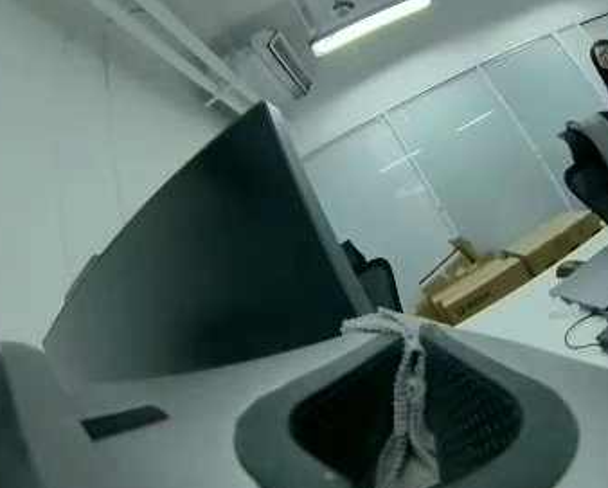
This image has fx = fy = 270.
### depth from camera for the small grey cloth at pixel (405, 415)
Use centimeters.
9.8 centimeters

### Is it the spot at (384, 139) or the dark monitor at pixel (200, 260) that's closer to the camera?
the dark monitor at pixel (200, 260)

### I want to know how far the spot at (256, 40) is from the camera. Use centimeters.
217.6 centimeters

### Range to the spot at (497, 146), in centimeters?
210.4 centimeters

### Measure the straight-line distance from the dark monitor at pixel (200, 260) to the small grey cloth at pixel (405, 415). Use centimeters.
11.7 centimeters

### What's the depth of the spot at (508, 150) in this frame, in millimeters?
2058 millimeters

